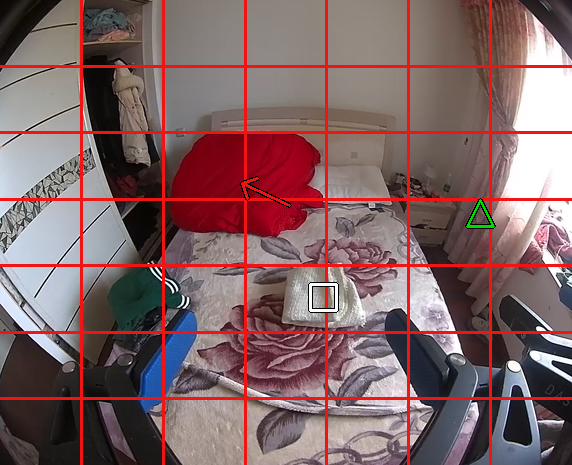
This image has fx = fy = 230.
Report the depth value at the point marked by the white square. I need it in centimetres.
approx. 73 cm
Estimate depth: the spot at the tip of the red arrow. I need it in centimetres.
approx. 122 cm
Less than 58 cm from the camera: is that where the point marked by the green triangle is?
no
